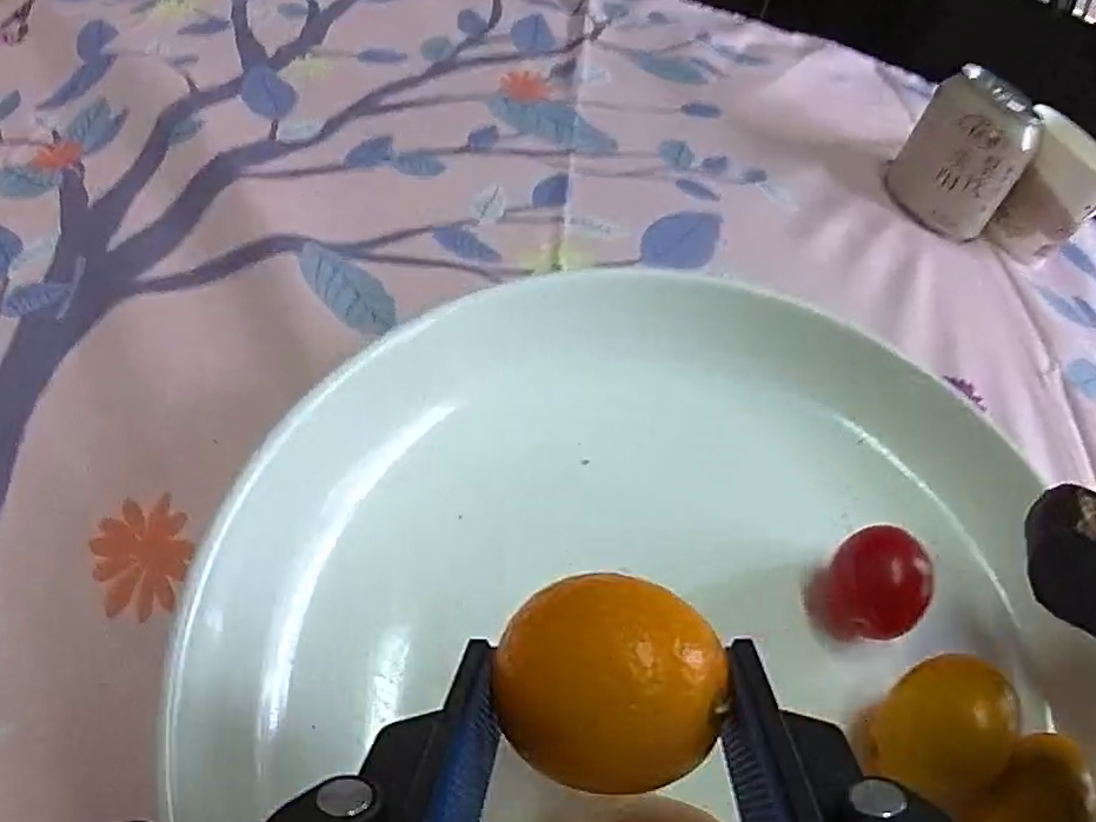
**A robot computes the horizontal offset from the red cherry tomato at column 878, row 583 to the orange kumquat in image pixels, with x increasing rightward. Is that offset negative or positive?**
Negative.

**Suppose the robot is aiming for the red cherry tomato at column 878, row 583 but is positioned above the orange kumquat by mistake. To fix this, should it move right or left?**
Right.

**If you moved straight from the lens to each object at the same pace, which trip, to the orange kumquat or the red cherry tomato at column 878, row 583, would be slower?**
The red cherry tomato.

